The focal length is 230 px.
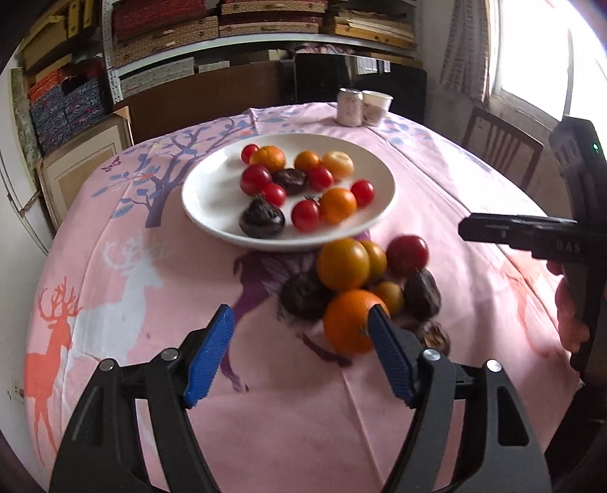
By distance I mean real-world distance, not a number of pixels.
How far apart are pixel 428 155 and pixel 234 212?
380 millimetres

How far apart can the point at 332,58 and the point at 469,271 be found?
1240mm

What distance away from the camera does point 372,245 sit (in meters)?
0.186

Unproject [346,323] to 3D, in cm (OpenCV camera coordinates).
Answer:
(2.8, 4.4, 13.4)

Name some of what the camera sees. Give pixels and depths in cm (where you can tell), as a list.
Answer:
- red tomato (408,255): 18.0 cm
- white plate (213,205): 26.0 cm
- wooden chair (501,152)
- yellow-orange tomato (343,264): 14.7 cm

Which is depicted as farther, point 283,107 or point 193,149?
point 283,107

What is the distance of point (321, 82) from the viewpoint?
3.224 feet

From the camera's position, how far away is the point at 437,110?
1214 millimetres

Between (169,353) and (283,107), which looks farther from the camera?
(283,107)

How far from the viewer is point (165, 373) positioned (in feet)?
0.197

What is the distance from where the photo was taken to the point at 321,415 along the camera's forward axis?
124 millimetres

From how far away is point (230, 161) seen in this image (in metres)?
0.316

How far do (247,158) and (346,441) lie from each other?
343 mm

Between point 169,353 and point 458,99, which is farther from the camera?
point 458,99

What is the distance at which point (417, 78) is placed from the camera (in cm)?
108.3

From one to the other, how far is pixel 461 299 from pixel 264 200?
21.2 cm

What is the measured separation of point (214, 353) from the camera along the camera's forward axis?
0.086 meters

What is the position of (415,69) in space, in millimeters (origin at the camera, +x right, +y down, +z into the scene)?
(751, -1177, 1038)
